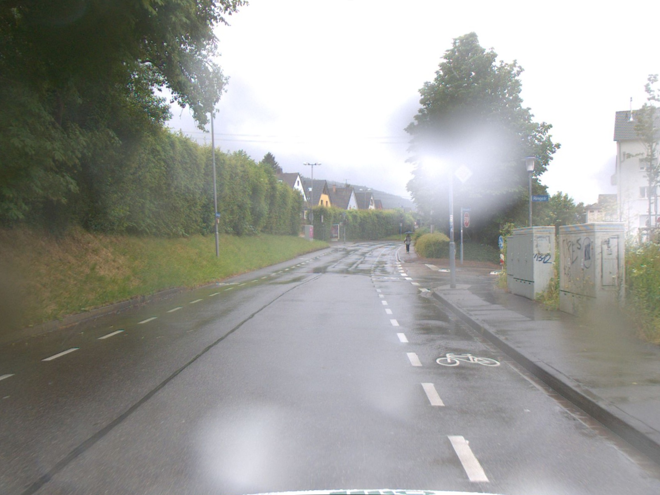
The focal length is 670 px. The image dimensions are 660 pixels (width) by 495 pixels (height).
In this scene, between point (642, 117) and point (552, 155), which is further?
point (552, 155)

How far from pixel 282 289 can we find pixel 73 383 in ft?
39.5

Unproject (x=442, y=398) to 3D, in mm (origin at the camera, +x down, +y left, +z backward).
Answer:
(1424, -1112, -6569)

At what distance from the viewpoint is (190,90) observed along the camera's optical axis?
18766 millimetres

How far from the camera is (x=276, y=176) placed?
54507mm

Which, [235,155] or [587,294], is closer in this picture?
[587,294]

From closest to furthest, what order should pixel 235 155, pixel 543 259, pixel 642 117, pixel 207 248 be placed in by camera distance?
pixel 543 259
pixel 642 117
pixel 207 248
pixel 235 155

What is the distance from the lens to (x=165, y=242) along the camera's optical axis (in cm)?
2697

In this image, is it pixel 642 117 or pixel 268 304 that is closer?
pixel 268 304

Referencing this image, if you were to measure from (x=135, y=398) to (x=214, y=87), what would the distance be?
14440 mm

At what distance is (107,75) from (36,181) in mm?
6648

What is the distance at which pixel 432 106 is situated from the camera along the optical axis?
45.1 metres

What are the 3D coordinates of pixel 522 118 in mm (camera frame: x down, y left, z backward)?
(-8681, -13576, -46715)

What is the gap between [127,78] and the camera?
19596 mm

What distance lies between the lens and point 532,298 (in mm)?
15068

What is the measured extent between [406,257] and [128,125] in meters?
27.5

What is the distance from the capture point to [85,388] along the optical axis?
6945 millimetres

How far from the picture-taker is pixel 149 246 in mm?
25402

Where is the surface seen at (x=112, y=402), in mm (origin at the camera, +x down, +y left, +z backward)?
(1363, 2011, -6220)

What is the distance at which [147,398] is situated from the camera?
20.9 feet

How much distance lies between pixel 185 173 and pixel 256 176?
56.8 ft

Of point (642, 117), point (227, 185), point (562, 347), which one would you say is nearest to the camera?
point (562, 347)

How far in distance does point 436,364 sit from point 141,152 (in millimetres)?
18817
